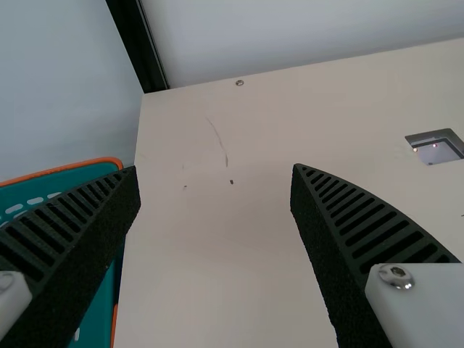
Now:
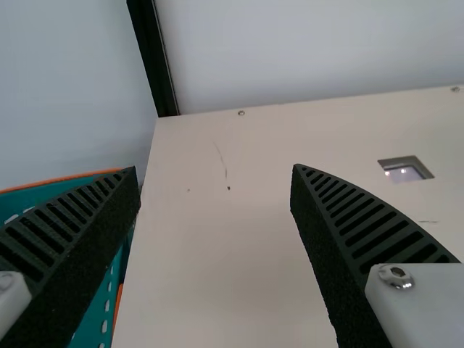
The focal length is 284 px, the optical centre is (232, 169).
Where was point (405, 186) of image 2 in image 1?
[438, 167]
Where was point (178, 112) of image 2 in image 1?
[167, 85]
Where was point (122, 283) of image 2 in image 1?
[117, 300]
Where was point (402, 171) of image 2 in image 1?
[434, 146]
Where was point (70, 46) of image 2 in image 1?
[25, 12]
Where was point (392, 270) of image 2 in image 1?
on the gripper
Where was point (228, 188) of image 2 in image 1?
[231, 181]
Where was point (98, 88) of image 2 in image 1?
[70, 63]
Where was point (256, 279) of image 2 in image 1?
[269, 295]
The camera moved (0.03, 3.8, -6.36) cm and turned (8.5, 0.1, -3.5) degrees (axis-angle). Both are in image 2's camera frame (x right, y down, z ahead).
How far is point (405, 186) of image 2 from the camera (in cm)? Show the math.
Same point in image 1: (438, 167)
Lens distortion: small
Corrected for the turn = (438, 167) rotated by (-8.5, -0.1, 3.5) degrees = (438, 222)
Parallax in y = 222 − 186 = 36 px
Pixels from centre = 222 − 169 = 53 px
Depth = (focal length × move down − pixels from centre × move ahead) / parallax = (284 × 3.8 − 53 × (-6.36)) / 36 = (1079.2 − (-337.08)) / 36 = 1416.28 / 36 = 39.3 cm
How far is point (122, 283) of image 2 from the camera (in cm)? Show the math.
Same point in image 1: (117, 300)
Lens distortion: small
Corrected for the turn = (117, 300) rotated by (-8.5, -0.1, 3.5) degrees = (97, 347)
Parallax in y = 347 − 283 = 64 px
Pixels from centre = 347 − 169 = 178 px
Depth = (focal length × move down − pixels from centre × move ahead) / parallax = (284 × 3.8 − 178 × (-6.36)) / 64 = (1079.2 − (-1132.08)) / 64 = 2211.28 / 64 = 34.6 cm
